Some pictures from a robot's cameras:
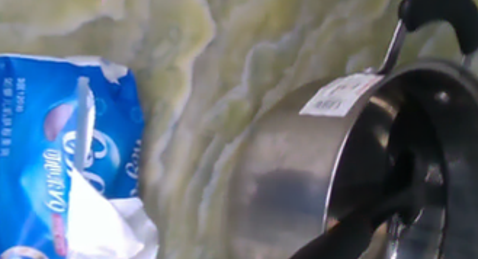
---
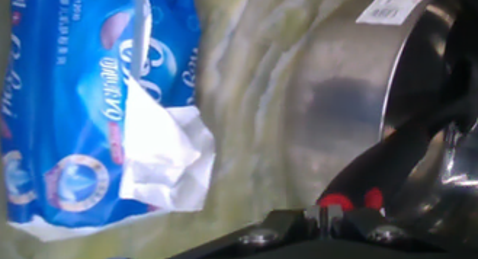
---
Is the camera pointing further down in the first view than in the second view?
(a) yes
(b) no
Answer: (b) no
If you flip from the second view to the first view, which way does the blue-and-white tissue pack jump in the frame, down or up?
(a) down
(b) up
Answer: (a) down
